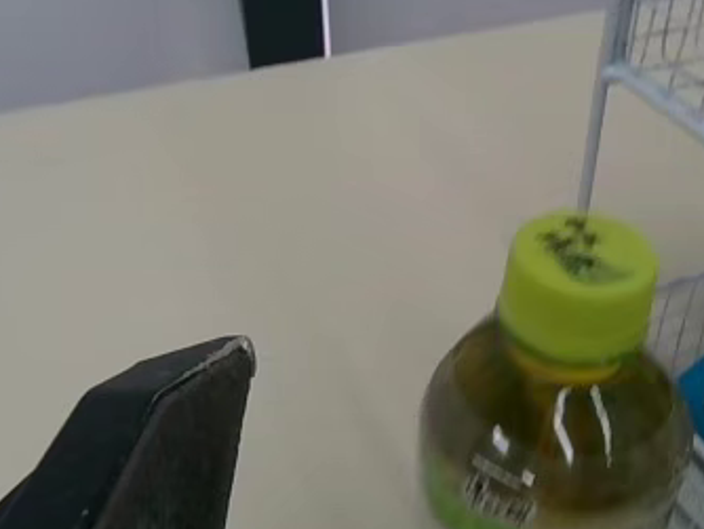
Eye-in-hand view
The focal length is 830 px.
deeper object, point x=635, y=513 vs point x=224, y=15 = point x=224, y=15
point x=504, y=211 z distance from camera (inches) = 17.2
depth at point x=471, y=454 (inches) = 6.8
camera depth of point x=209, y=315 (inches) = 15.1
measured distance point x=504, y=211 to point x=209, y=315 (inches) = 6.4
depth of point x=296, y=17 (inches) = 28.6
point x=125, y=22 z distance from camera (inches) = 27.2
